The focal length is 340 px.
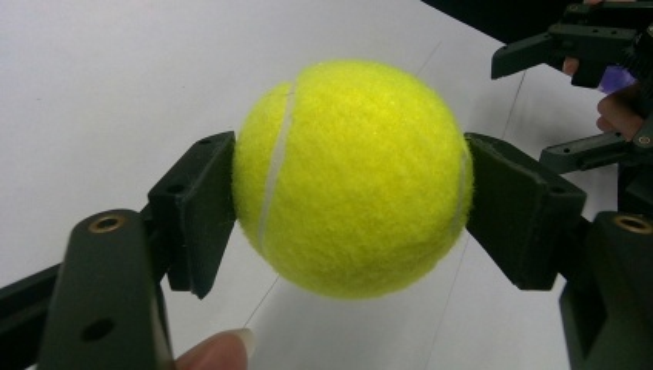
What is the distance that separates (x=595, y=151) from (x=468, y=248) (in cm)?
9.3

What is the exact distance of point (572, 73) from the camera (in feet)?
0.812

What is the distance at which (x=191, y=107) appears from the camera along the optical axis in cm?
23.2

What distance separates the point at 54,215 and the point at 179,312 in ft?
0.278

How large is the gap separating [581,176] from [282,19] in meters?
0.303

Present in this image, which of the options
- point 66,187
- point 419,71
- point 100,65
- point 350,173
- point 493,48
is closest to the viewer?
point 350,173

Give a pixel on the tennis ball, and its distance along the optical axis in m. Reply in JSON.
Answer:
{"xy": [350, 178], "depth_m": 0.071}

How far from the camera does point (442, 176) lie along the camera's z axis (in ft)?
0.253

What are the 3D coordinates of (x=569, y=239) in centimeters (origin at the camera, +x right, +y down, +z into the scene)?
(5.1, 1.1, 7.0)

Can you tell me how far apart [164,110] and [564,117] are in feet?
1.195

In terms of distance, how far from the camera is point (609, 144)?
19.1cm

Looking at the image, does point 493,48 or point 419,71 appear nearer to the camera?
point 419,71

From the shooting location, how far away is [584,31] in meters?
0.229

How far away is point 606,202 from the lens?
27.8cm

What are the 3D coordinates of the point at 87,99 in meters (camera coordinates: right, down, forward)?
(-0.156, -0.056, 0.215)

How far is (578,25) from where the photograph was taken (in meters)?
0.238

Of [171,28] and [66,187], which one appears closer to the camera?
[66,187]

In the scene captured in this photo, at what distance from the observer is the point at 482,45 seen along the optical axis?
0.375m
